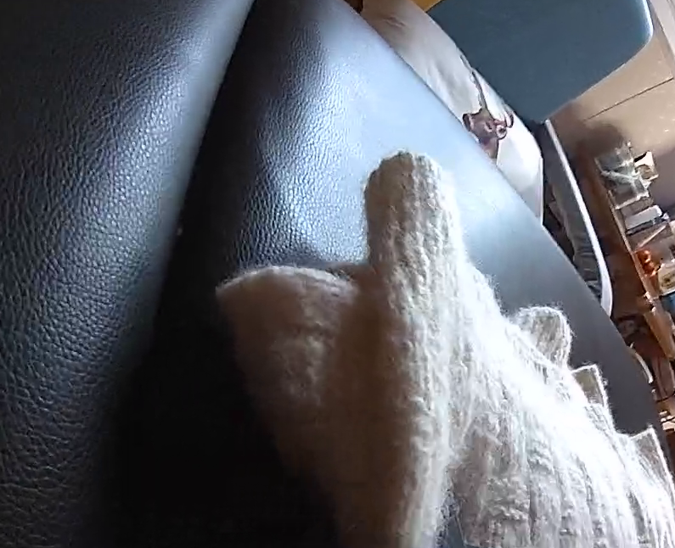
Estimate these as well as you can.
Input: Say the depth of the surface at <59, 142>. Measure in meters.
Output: 0.127 meters
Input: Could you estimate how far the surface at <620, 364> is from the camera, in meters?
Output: 0.591 meters
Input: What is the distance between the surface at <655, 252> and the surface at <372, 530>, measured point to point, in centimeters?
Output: 156.5 centimeters
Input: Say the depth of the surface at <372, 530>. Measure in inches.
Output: 3.7 inches
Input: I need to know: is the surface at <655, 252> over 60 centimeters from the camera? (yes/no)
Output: yes
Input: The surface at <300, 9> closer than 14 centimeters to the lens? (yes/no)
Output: no
